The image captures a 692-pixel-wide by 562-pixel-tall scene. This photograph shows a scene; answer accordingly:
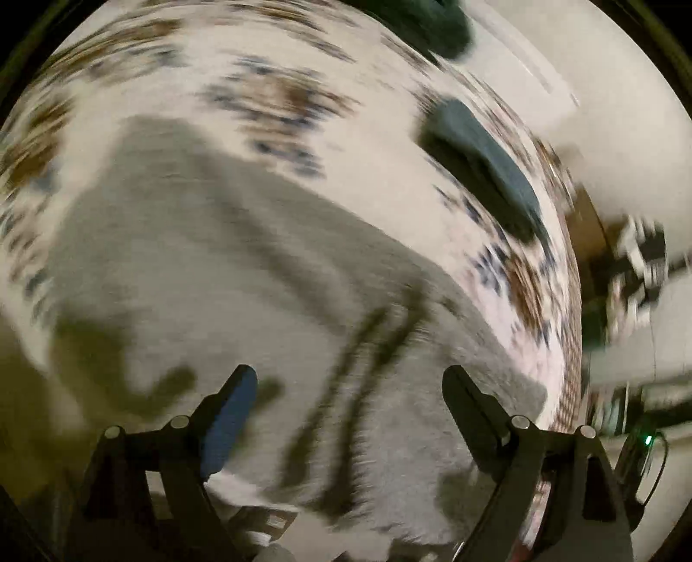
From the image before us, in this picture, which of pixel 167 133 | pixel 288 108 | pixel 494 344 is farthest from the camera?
pixel 494 344

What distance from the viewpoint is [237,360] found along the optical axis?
6.81 inches

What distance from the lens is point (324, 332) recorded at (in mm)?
216

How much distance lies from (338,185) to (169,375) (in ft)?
0.736

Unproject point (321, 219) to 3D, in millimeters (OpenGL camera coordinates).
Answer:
(-24, 67, -230)

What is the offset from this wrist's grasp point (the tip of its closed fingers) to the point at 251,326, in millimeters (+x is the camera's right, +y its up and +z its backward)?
(-71, 12, -55)

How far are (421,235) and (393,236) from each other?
1.62 inches

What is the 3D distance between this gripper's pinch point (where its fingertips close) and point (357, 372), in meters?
0.092

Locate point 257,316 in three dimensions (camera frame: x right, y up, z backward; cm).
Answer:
(-6.8, -1.6, -19.0)

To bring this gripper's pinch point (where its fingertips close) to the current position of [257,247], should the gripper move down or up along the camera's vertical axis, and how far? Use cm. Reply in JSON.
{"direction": "up", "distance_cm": 7.3}

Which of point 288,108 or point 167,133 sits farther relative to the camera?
point 288,108

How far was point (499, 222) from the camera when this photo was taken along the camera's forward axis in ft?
1.277

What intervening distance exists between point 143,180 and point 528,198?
67.9 cm

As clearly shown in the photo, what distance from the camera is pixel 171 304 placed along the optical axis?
15.8cm

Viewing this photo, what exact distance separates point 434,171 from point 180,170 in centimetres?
31.8

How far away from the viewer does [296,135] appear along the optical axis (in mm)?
234

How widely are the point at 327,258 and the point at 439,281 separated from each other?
130 millimetres

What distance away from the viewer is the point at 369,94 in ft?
1.092

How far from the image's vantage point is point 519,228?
0.431m

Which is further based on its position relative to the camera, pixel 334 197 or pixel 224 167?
pixel 334 197

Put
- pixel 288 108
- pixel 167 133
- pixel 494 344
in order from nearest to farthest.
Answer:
pixel 167 133, pixel 288 108, pixel 494 344

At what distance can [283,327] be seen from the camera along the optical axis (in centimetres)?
19.9

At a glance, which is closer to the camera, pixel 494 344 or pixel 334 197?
pixel 334 197

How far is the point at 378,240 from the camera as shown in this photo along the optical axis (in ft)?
0.843

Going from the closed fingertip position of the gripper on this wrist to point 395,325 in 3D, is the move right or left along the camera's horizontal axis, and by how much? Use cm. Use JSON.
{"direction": "right", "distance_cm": 4.5}

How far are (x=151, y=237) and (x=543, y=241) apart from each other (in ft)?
2.423

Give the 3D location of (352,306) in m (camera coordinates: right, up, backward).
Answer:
(0.004, -0.010, -0.232)
